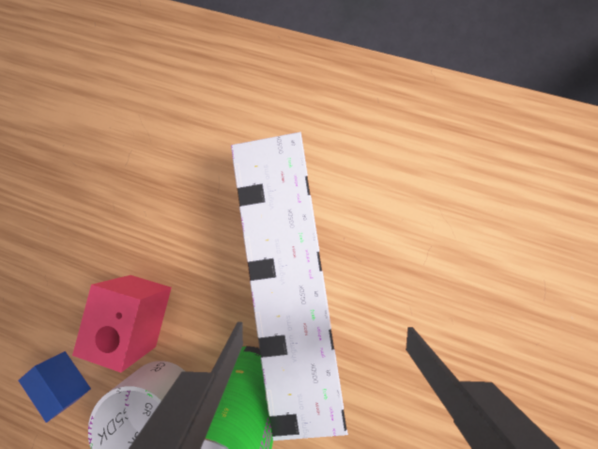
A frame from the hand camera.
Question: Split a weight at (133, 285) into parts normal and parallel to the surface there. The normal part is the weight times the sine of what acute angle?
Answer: 0°

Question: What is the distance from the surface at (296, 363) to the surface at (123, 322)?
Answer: 6.6 in

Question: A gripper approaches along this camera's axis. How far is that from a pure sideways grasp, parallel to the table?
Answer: 85°

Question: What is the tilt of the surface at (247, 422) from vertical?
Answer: 0°

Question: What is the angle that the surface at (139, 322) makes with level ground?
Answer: 89°

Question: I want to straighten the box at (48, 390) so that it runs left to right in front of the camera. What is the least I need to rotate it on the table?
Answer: 50°

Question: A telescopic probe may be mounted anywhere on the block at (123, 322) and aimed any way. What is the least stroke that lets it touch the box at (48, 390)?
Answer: 2.4 in

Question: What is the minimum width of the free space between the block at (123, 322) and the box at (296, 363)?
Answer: 4.6 in

